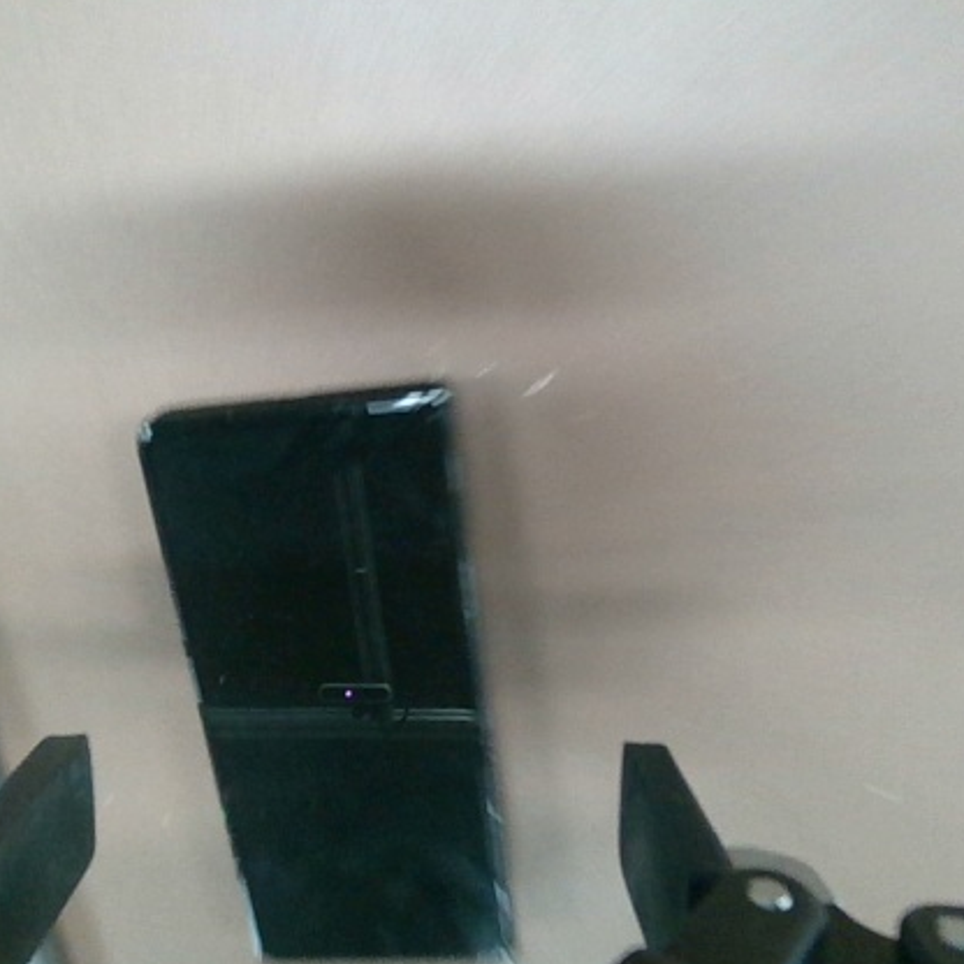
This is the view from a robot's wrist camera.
the phone at pixel (337,666) approach-axis distance ahead of gripper	49 mm
L/R offset from the gripper to the phone at pixel (337,666)	10 mm left
